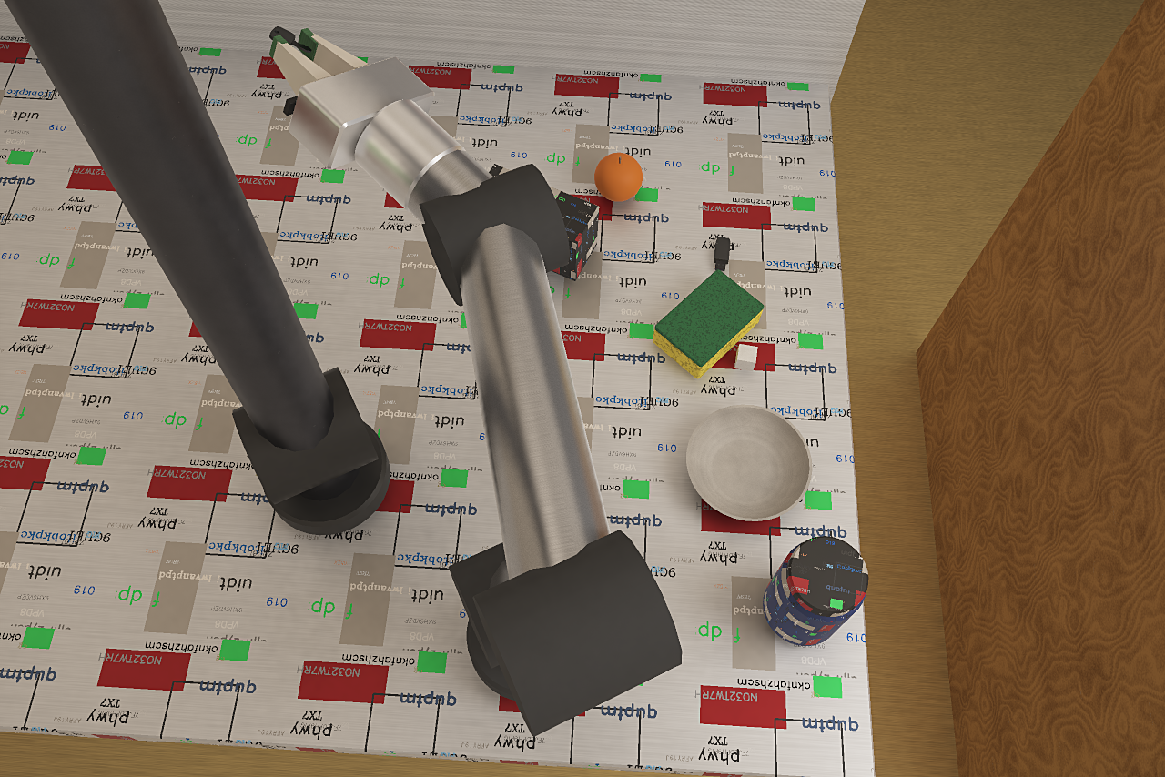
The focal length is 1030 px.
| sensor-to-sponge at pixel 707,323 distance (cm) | 118.4 |
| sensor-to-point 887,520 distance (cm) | 191.5 |
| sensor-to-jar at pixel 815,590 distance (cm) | 95.5 |
